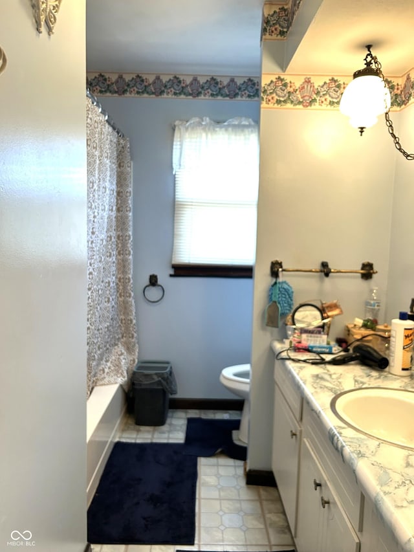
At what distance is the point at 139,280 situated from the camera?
3217 millimetres

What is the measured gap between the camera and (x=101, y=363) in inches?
109

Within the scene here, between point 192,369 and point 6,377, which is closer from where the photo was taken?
point 6,377

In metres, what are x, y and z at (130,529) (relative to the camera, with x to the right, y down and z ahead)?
(-0.35, 1.16, 1.96)

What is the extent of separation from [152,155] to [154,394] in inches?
67.3

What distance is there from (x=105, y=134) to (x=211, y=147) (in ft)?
2.75

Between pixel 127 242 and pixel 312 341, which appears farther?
pixel 127 242

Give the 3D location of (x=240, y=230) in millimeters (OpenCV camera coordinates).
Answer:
(251, -339, 3158)

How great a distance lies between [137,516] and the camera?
204cm

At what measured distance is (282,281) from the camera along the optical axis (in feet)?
7.11

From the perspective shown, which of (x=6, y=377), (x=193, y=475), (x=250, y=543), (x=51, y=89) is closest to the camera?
(x=6, y=377)

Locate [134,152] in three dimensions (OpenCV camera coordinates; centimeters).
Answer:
(-53, -90, 312)

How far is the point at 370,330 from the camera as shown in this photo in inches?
78.6

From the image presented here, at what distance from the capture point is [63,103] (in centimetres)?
116

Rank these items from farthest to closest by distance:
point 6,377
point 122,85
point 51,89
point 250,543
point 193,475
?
point 122,85 > point 193,475 > point 250,543 > point 51,89 > point 6,377

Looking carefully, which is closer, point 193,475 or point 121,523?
point 121,523

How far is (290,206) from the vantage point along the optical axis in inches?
84.4

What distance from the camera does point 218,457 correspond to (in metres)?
2.60

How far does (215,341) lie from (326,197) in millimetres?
1539

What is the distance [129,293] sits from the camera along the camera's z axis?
311 centimetres

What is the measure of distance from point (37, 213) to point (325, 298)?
5.17 ft

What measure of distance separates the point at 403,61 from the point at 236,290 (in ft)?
6.05

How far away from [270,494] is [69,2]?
2305 mm
